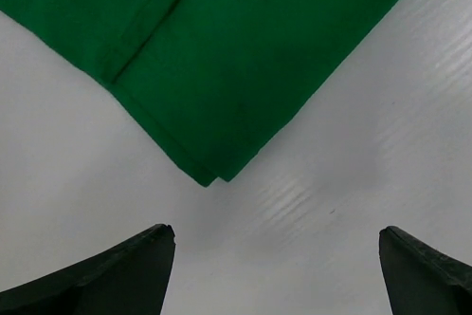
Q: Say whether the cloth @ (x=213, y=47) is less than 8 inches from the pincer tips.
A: yes
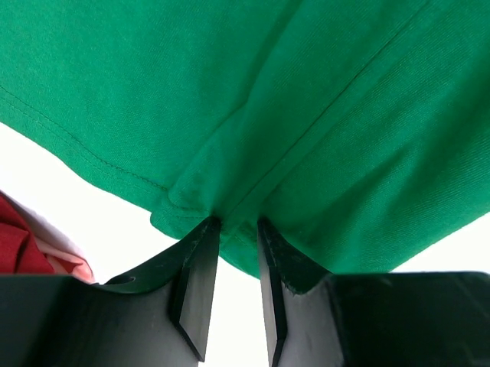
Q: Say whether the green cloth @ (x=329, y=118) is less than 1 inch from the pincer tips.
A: no
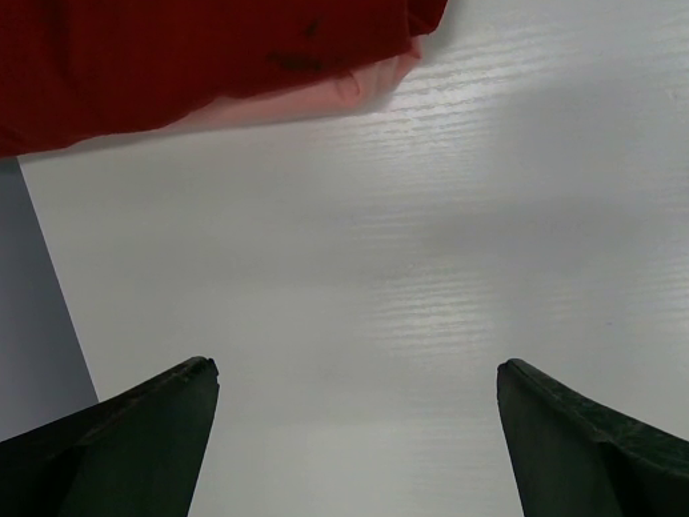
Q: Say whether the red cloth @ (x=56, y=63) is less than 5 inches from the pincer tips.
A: no
